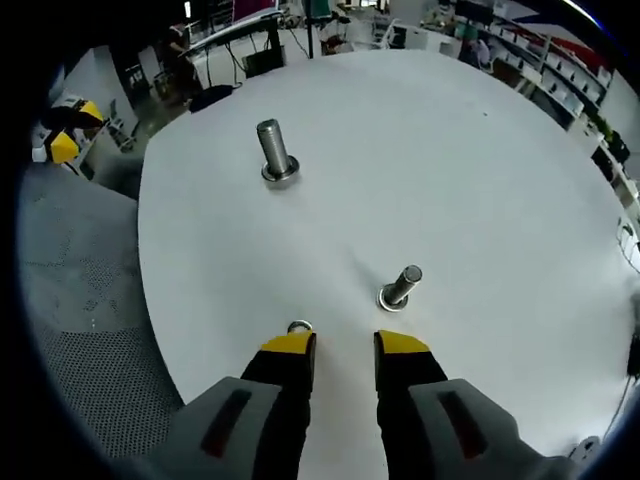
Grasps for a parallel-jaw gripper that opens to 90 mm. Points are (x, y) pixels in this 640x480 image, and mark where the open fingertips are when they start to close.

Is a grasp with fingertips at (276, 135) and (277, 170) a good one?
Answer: Yes

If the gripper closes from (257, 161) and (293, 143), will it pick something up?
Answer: Yes

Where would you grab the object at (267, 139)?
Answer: [[248, 150], [305, 155]]

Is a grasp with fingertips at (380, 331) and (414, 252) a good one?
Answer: Yes

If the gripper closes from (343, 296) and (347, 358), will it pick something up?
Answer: No

